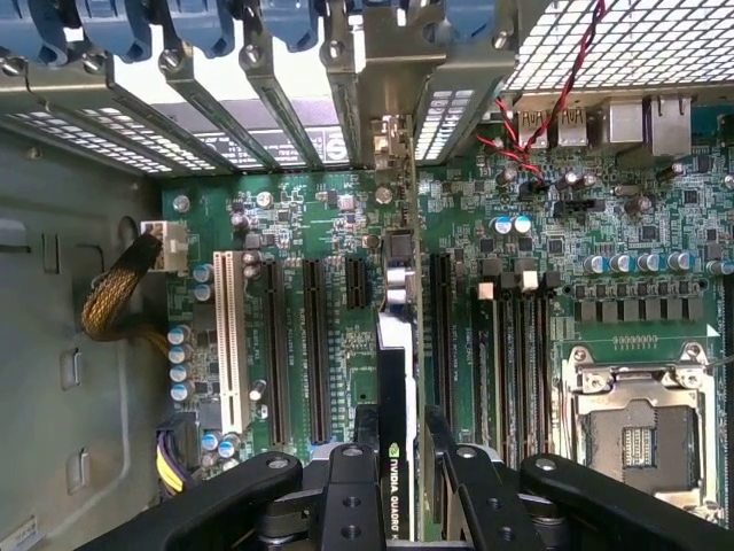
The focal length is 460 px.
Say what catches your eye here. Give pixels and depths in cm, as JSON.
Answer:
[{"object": "green board", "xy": [551, 251], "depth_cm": 21.8}, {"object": "gpu", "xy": [396, 343], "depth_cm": 14.5}]

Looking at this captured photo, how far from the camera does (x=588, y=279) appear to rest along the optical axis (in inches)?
8.61

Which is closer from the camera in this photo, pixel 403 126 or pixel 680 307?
pixel 403 126

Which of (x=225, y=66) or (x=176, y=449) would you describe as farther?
(x=176, y=449)

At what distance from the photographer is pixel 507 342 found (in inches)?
8.59

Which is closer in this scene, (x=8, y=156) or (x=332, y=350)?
(x=8, y=156)

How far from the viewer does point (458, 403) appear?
0.22 m

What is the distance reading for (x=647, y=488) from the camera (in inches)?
8.68

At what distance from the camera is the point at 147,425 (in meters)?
0.21

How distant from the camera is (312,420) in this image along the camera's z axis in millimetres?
219

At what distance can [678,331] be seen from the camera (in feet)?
0.72

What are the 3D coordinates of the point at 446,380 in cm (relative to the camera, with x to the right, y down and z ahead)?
(3.8, 4.8, 21.9)

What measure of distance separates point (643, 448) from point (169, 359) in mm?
241

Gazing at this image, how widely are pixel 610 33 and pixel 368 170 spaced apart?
112mm

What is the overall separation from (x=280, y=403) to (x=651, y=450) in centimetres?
18.3

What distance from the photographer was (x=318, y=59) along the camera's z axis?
0.11 meters

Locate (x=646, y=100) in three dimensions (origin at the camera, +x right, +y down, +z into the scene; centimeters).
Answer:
(11.7, -7.6, 18.9)

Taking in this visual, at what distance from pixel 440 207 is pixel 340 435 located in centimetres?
12.2
